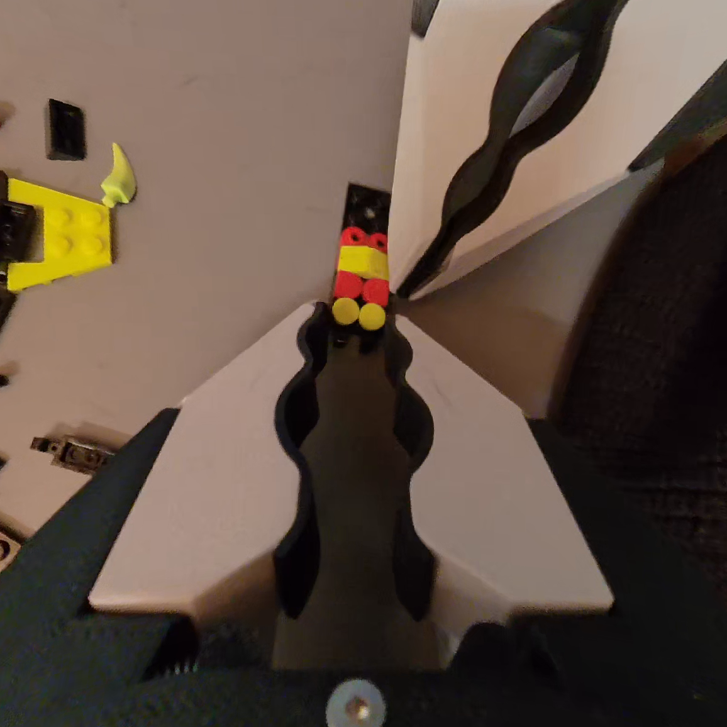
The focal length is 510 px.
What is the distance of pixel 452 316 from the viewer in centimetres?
16.6

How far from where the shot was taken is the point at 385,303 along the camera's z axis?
151 millimetres

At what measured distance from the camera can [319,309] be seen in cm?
13.0

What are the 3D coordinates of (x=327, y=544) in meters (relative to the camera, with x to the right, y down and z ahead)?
(-0.010, 0.051, 0.142)

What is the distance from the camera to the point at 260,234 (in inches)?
6.10

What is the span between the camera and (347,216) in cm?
16.2

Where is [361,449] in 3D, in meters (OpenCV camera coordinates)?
(-0.001, 0.025, 0.150)

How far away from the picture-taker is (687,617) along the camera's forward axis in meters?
0.062

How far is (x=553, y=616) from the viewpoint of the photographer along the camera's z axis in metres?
0.063

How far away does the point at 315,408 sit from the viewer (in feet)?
0.376

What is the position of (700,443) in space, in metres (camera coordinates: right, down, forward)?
(0.081, 0.019, 0.122)

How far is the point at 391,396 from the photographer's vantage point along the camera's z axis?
0.509ft

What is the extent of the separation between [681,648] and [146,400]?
126mm
